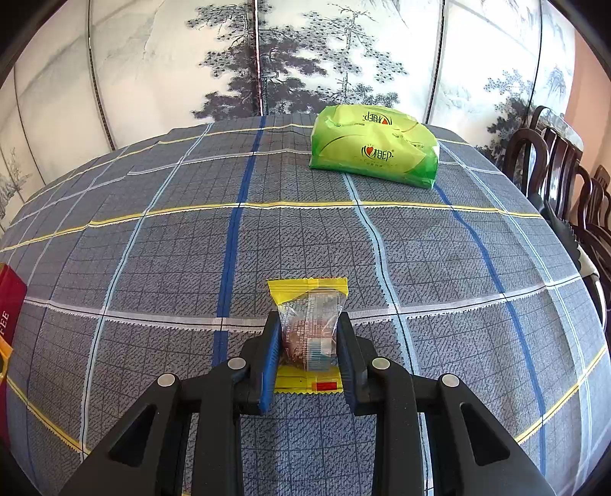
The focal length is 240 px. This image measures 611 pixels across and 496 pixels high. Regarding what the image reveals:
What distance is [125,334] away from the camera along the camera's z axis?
0.12m

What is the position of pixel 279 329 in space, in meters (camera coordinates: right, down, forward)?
(-0.012, 0.032, 0.103)

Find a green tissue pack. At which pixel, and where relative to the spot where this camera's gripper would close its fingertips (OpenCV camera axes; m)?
[374,152], offset (0.064, -0.139, 0.073)

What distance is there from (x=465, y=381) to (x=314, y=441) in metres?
0.09

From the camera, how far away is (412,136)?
0.20 m

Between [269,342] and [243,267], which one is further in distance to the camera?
[243,267]

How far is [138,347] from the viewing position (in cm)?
11.3

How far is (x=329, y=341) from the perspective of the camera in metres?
0.10

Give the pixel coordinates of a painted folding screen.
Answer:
(267, 57)

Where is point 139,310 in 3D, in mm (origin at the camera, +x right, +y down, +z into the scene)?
(-115, 36, 130)

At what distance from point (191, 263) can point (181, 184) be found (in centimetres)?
12.8

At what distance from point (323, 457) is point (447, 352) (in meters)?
0.09

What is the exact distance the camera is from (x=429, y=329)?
12.6cm

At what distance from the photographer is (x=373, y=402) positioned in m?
0.06

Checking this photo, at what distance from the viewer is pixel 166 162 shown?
0.27 meters

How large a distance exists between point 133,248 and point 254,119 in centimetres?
32.8

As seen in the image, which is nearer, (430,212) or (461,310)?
(461,310)

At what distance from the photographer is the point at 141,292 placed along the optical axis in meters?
0.14

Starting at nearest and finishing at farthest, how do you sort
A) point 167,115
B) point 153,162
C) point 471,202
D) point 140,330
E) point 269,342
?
point 269,342, point 140,330, point 471,202, point 153,162, point 167,115
